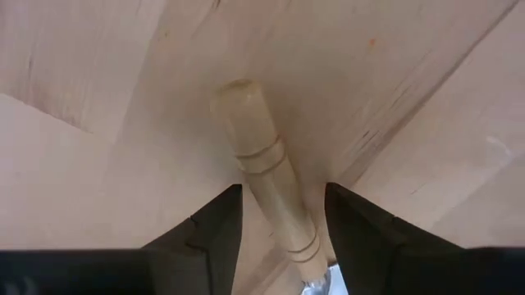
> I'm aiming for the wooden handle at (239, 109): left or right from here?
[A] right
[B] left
[B] left
